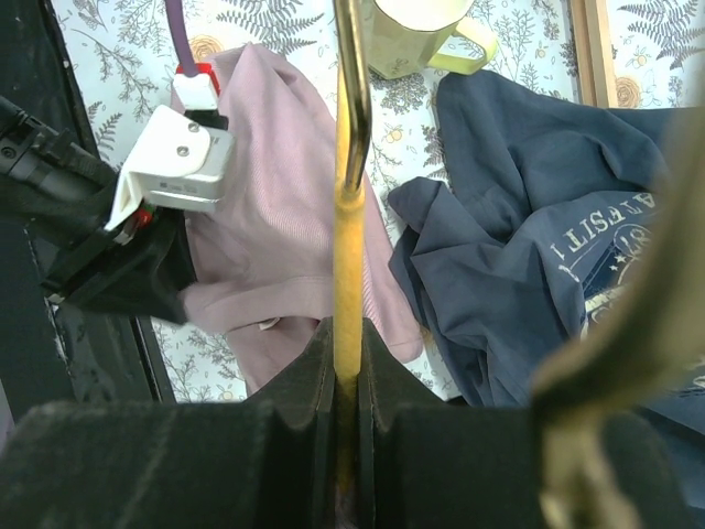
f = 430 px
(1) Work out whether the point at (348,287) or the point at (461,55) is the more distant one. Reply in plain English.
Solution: The point at (461,55) sits farther back.
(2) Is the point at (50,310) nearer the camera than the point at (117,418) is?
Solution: No
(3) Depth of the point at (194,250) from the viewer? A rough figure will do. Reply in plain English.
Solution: About 35 centimeters from the camera.
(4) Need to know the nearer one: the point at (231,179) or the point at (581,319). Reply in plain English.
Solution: It looks like the point at (231,179) is nearer.
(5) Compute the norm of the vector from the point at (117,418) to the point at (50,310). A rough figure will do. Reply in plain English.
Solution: My estimate is 43 centimeters.
